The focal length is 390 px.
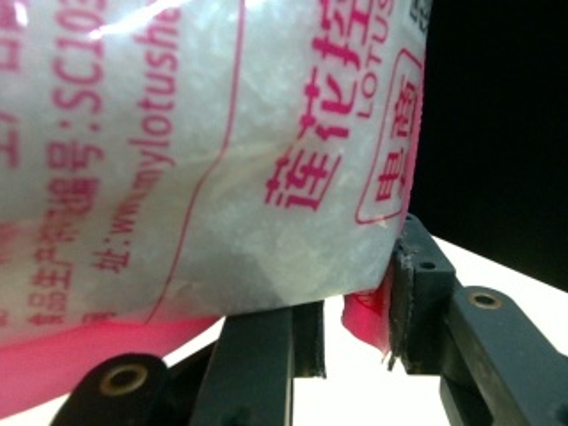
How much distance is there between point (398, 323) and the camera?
3.16 inches

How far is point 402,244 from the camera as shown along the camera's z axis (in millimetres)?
84

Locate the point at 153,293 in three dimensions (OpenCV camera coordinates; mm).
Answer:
(-21, 13, 64)

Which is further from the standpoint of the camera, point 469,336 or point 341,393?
point 341,393

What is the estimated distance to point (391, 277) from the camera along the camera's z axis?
82 mm

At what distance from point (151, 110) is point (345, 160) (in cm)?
3.0

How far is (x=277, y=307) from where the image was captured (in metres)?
0.07

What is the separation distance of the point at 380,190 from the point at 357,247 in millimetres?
12

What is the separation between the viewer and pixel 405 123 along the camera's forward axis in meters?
0.07

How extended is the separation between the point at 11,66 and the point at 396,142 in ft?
0.18

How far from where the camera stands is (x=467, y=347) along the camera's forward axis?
0.210 ft

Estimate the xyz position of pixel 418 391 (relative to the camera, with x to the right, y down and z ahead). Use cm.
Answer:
(6.7, 8.9, 18.5)

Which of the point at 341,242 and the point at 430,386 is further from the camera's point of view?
the point at 430,386

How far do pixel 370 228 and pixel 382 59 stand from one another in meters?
0.03

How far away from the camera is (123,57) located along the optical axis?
4.5 cm

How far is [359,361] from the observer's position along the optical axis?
0.20 m

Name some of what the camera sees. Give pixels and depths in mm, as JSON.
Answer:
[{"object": "bag", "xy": [162, 160], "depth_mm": 51}]
